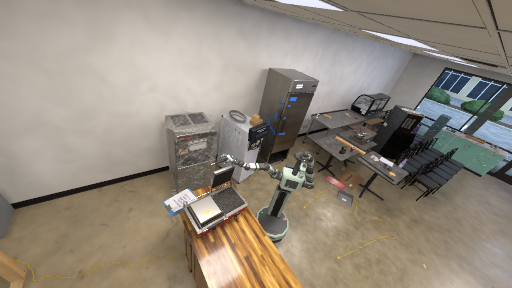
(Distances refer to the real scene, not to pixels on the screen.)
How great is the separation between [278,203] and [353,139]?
292.1 centimetres

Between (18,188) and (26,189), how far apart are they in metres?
0.07

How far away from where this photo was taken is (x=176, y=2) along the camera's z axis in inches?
84.72

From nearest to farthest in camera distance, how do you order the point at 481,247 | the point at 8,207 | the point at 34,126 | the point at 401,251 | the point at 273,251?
the point at 273,251 < the point at 34,126 < the point at 8,207 < the point at 401,251 < the point at 481,247

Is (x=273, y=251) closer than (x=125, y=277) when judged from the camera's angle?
Yes

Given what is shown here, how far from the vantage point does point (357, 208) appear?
3.66 meters

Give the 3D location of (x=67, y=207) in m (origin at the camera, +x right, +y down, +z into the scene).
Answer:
(-2.668, 0.899, 2.558)

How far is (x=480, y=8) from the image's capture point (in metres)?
0.49

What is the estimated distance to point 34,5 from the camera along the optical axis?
5.297 ft

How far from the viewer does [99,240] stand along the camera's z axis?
7.587 feet

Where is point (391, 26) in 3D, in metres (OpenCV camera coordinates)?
(0.975, -0.846, 1.301)

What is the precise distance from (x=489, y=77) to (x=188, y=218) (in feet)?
30.62

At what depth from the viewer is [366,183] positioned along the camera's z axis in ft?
13.47

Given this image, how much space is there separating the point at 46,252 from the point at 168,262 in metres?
1.37

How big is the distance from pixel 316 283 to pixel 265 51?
365.6cm

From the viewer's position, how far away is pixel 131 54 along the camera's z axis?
2190mm

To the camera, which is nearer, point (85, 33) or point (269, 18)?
point (85, 33)

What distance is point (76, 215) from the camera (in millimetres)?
2497

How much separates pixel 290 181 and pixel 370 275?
2018mm

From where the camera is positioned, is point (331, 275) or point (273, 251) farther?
point (331, 275)

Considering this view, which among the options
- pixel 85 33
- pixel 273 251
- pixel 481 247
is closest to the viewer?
pixel 273 251

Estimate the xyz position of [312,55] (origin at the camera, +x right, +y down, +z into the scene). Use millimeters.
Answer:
(1230, -1927, 3934)

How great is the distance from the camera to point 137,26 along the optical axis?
2078 mm
